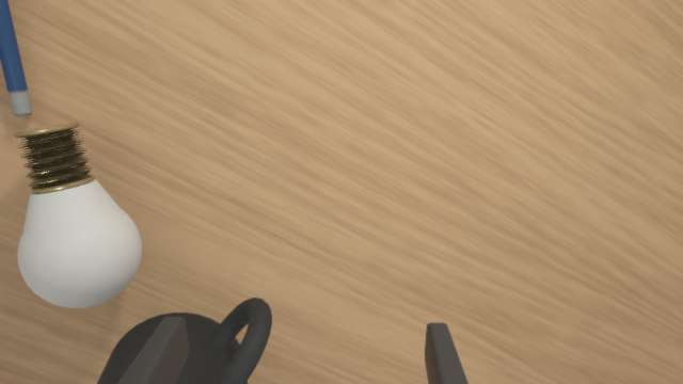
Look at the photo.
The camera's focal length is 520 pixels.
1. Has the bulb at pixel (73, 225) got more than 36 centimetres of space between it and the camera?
no
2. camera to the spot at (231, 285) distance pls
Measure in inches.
approx. 10.8 inches
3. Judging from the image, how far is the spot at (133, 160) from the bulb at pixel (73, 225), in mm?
approx. 50 millimetres
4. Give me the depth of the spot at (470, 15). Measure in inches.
approx. 10.6 inches
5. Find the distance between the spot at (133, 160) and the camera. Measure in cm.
approx. 25.4 centimetres
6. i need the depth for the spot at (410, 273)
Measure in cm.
approx. 29.3 centimetres
